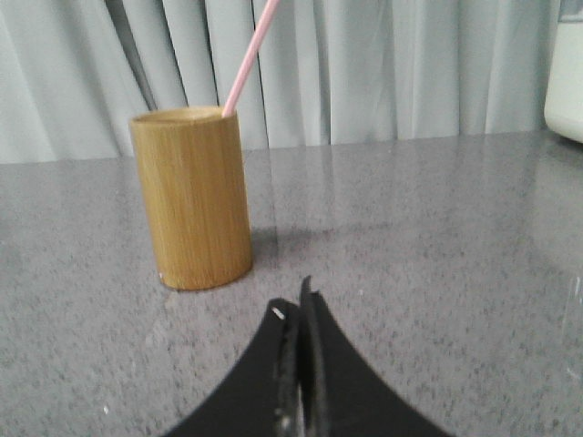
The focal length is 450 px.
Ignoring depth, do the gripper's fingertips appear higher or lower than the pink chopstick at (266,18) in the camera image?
In the camera image, the gripper's fingertips appear lower than the pink chopstick at (266,18).

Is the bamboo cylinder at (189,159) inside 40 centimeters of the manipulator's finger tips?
Yes.

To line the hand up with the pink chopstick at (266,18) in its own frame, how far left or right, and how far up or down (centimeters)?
Shift 2.1 centimeters left and 8.5 centimeters up.

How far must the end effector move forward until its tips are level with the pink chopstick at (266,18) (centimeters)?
25.6 centimeters.

